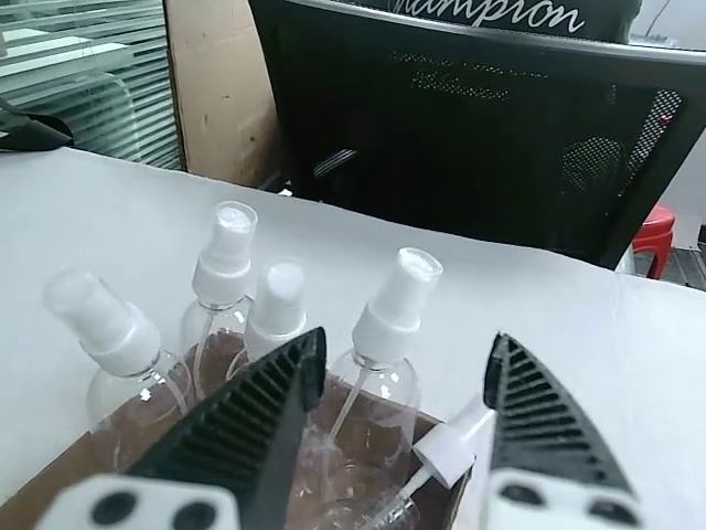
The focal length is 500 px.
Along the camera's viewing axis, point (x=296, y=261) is 42.8 cm out.
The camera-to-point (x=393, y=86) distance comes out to 48.1 cm.
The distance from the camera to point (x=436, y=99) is 47.3 cm.
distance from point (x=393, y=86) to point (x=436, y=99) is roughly 4.4 cm
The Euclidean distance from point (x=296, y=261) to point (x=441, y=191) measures 20.6 cm.
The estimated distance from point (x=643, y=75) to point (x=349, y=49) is 25.1 cm.
